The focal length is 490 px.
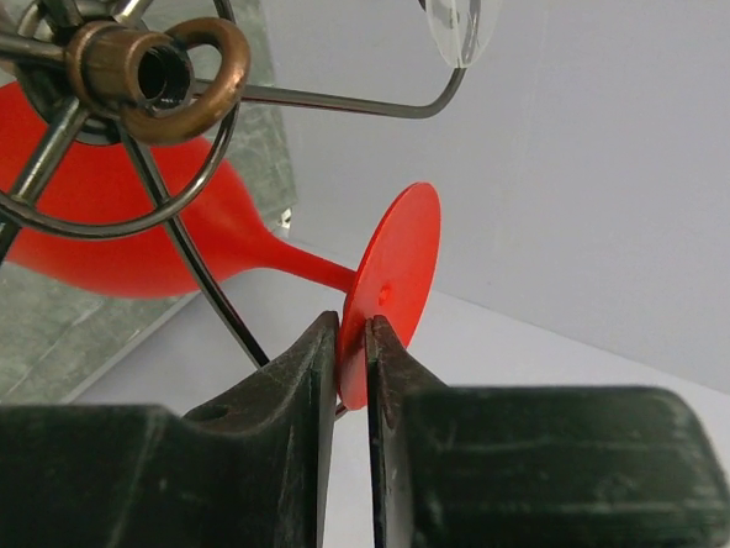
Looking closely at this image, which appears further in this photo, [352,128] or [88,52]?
[352,128]

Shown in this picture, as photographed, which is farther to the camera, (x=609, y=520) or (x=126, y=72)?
(x=126, y=72)

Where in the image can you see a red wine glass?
(153,236)

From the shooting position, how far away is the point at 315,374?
3.73 inches

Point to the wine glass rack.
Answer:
(142, 75)

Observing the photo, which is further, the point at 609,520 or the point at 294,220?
the point at 294,220

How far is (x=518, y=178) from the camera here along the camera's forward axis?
0.455 metres

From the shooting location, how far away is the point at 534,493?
0.102 feet

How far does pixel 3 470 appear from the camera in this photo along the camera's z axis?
32 mm

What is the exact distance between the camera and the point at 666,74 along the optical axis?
0.343 metres

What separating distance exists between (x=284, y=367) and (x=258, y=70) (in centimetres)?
50.2

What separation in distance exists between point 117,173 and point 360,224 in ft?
1.530

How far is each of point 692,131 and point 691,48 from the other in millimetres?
60

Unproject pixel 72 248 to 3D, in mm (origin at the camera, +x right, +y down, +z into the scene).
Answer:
(-86, -7, 142)

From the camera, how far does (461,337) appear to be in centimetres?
53.3

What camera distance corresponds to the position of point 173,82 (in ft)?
0.245

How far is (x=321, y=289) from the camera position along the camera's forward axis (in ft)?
1.988

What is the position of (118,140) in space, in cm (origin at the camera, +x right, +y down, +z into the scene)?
(-4.4, -2.4, 8.7)

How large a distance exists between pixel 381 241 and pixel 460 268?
423 mm
